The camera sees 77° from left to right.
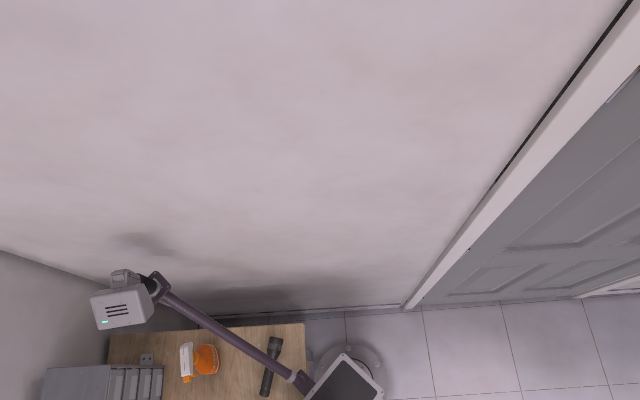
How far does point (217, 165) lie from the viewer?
60.0cm

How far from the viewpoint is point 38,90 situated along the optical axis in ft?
1.405

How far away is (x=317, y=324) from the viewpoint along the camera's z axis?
2.090 meters

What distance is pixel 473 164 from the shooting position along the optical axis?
0.640 metres

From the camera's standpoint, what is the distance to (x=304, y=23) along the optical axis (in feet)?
1.194

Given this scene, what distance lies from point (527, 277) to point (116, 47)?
1574mm

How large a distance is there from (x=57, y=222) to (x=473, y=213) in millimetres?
828

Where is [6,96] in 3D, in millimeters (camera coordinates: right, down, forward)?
(-339, -112, 434)

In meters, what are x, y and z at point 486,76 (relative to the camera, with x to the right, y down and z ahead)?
(0.184, -0.137, 0.444)

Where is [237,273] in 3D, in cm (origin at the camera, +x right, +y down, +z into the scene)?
(-25.5, 22.8, 124.3)

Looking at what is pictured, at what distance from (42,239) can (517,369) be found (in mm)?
2018

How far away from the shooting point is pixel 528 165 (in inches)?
23.96

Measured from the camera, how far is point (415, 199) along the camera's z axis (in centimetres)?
76.3

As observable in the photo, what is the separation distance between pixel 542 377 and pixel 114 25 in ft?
7.304

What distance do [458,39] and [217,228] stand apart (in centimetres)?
62.3

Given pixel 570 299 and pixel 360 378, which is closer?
pixel 360 378

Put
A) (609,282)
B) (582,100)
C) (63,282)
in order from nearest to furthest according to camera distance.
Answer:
1. (582,100)
2. (63,282)
3. (609,282)

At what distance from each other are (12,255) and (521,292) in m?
1.916

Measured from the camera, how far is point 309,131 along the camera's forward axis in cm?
52.8

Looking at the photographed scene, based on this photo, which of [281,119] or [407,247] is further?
[407,247]

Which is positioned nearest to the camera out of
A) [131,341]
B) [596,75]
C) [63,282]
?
[596,75]

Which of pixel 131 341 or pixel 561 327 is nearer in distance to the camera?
pixel 131 341

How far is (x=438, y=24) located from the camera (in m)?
0.373
